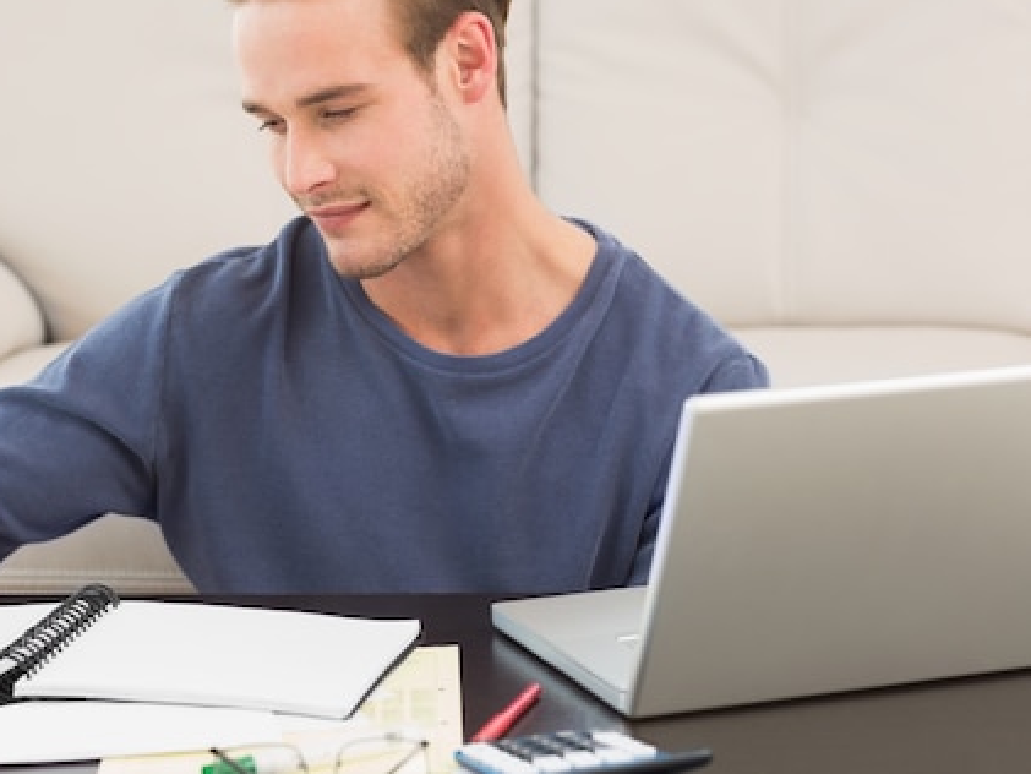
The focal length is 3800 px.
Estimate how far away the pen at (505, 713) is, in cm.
191.9
